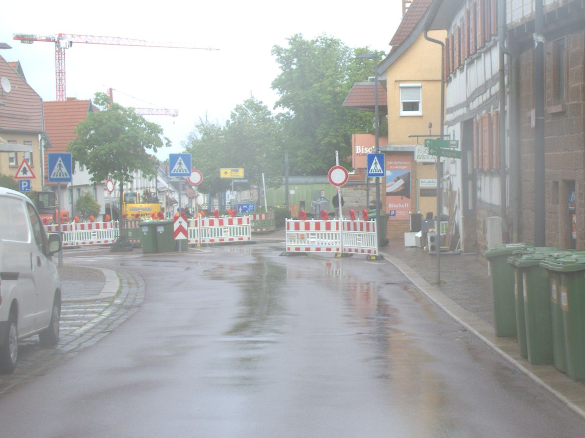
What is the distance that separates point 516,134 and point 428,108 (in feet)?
77.3

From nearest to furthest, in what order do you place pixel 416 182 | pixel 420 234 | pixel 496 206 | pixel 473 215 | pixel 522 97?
pixel 522 97, pixel 496 206, pixel 473 215, pixel 420 234, pixel 416 182

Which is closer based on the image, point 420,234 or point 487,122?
point 487,122

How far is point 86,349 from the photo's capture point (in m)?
16.1

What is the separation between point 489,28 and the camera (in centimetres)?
3252

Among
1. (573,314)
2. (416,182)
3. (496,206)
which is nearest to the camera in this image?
(573,314)

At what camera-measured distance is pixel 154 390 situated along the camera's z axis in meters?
11.9

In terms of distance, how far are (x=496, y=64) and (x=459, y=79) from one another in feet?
36.3

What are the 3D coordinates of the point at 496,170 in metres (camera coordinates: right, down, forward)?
(4.70, -1.11, 31.64)

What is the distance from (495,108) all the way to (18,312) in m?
20.5

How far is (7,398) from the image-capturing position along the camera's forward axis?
1202 centimetres

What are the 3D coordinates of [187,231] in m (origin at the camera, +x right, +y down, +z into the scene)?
(-3.42, 0.39, 44.81)

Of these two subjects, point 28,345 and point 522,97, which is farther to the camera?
point 522,97

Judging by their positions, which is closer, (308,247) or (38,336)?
(38,336)

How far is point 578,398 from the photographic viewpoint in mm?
11471

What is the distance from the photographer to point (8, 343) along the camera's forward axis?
41.9 ft

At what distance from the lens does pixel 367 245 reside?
126 ft

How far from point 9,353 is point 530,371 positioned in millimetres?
4904

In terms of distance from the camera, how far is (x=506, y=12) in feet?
92.4

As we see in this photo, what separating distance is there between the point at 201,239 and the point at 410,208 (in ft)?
26.0

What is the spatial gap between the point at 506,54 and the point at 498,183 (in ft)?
10.2

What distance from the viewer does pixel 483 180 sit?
37.0 metres

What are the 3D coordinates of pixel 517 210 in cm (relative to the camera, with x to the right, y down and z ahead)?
(442, -17, 2700)
